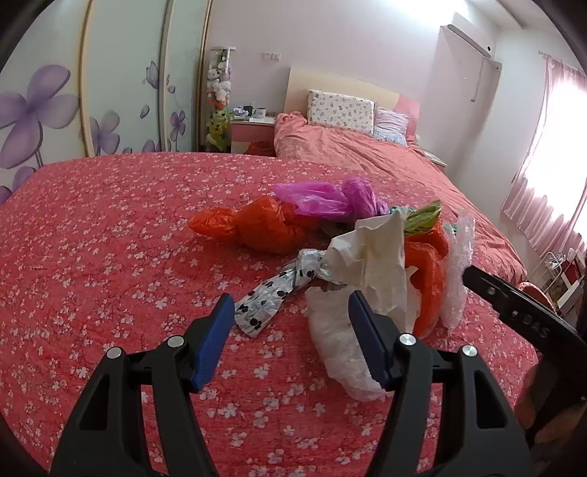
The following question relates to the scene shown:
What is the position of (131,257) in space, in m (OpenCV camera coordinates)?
(-0.181, 0.020, 0.208)

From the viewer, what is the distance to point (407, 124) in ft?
6.933

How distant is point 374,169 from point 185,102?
1.730 meters

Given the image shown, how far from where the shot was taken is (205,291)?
7.86 inches

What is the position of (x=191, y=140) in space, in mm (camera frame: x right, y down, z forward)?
(-1053, -1034, 2027)

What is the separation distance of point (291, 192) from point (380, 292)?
6.46 inches

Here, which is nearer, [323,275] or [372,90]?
[323,275]

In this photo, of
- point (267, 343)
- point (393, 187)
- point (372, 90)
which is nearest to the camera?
point (267, 343)

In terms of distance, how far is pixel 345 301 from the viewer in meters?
0.172

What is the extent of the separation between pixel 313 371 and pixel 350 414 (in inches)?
1.93

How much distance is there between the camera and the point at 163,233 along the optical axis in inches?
9.62

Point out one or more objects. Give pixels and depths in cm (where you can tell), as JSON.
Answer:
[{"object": "white spotted bag", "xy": [272, 293], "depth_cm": 19.5}, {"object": "orange bag", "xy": [257, 224], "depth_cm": 22.4}, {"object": "red flowered cover", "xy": [92, 257]}, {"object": "white plastic bag", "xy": [338, 348], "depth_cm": 14.6}, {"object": "purple bag", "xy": [327, 198], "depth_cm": 26.2}]

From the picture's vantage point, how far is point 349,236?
0.191 meters

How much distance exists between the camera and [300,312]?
201 millimetres

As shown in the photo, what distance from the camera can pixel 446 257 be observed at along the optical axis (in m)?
0.183

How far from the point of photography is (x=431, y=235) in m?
0.189

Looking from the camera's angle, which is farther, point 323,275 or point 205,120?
point 205,120

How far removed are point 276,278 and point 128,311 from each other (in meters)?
0.148
